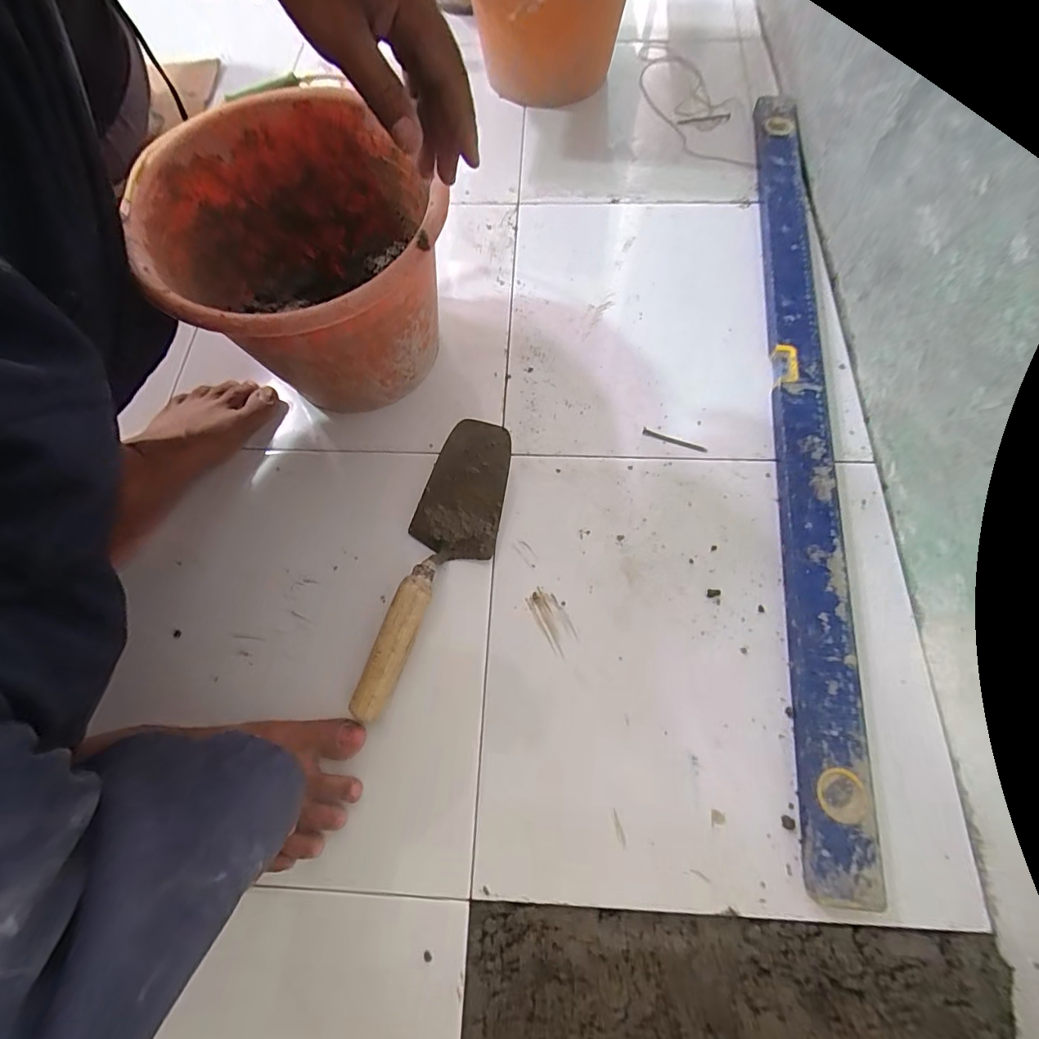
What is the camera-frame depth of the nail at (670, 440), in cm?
51.4
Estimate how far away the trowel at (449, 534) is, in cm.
44.6
